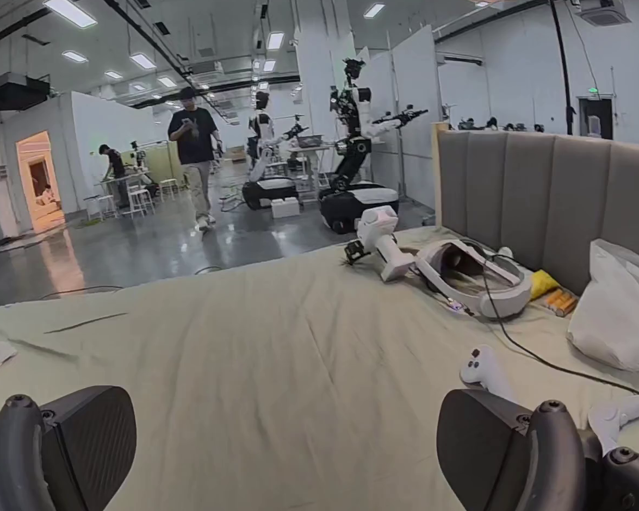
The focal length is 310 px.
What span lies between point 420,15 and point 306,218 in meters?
6.722

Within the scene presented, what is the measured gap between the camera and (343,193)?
101.79 inches

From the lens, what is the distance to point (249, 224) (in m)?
3.319

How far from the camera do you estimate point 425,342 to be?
0.538 meters

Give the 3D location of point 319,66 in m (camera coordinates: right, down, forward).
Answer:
(0.063, -3.511, 5.066)

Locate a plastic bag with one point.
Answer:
[628, 313]

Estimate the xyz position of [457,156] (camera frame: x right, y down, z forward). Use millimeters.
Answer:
(454, -316, 912)

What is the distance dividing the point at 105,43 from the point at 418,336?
25.820 ft

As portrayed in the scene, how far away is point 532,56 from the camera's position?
494.1 centimetres

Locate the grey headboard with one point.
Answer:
[587,188]

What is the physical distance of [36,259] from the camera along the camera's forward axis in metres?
3.142

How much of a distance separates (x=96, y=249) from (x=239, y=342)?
3.741 m

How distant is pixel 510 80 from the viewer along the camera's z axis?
5871 millimetres

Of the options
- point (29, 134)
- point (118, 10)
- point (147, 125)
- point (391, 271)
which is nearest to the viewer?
point (391, 271)

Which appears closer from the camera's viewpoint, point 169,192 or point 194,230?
point 194,230

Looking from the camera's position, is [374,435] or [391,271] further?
[391,271]

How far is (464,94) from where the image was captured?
7.127 metres

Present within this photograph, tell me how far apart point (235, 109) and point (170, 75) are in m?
1.924

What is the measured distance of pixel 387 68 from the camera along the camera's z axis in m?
3.070
